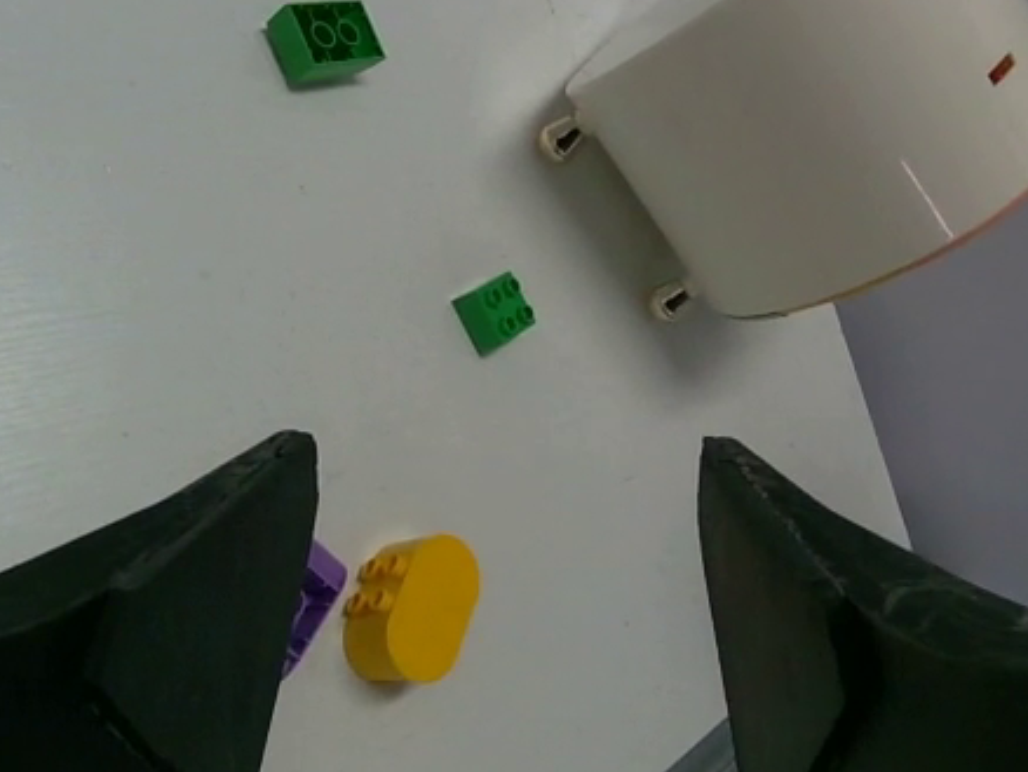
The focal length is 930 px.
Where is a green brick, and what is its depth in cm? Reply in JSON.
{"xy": [322, 38], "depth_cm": 44.1}
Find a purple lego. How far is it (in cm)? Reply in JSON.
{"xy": [327, 571], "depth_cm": 36.5}
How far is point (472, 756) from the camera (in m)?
0.417
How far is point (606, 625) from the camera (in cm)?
50.0
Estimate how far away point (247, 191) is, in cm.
40.8
